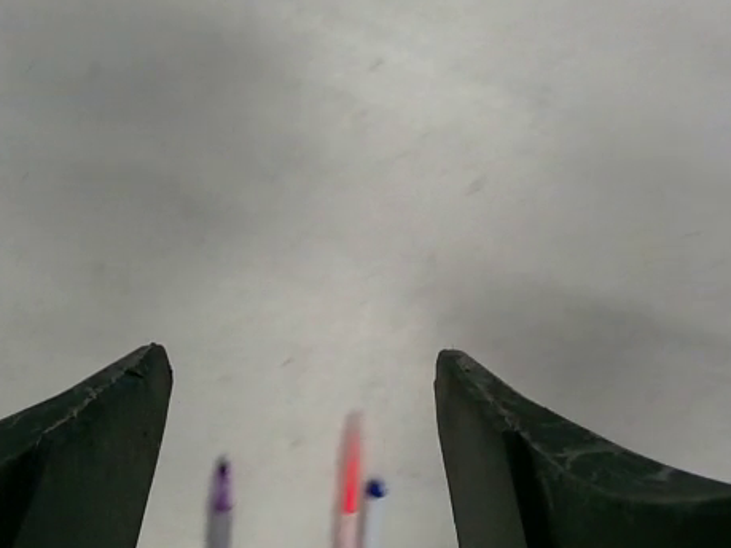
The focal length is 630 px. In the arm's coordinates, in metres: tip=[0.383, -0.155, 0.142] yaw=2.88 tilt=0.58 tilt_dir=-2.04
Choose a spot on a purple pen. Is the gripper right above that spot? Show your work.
Purple pen: at (218, 513)
Going straight down, the gripper lands at: (273, 237)
Offset right in the image ≈ -0.033 m
Offset up in the image ≈ -0.144 m
Image right, in the arm's axes = (cos(yaw), sin(yaw)) = (cos(2.88), sin(2.88)) = (-0.966, 0.259)
Image up, in the arm's axes = (-sin(yaw), cos(yaw)) = (-0.259, -0.966)
Move = offset right × image right + offset up × image up = -0.033 × (-0.966, 0.259) + (-0.144) × (-0.259, -0.966) = (0.069, 0.131) m
New position = tip + move = (0.383, -0.155) + (0.069, 0.131) = (0.452, -0.024) m
Distance to move = √(0.069² + 0.131²) = 0.148 m
Lined up (within 0.02 m)? 0.148 ≥ 0.02, so no
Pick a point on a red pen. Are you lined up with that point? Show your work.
Red pen: at (351, 489)
Going straight down, the gripper lands at: (273, 237)
Offset right in the image ≈ 0.035 m
Offset up in the image ≈ -0.131 m
Image right, in the arm's axes = (cos(yaw), sin(yaw)) = (cos(2.88), sin(2.88)) = (-0.966, 0.259)
Image up, in the arm's axes = (-sin(yaw), cos(yaw)) = (-0.259, -0.966)
Move = offset right × image right + offset up × image up = 0.035 × (-0.966, 0.259) + (-0.131) × (-0.259, -0.966) = (0.000, 0.136) m
New position = tip + move = (0.383, -0.155) + (0.000, 0.136) = (0.383, -0.019) m
Distance to move = √(0.000² + 0.136²) = 0.136 m
Lined up (within 0.02 m)? 0.136 ≥ 0.02, so no
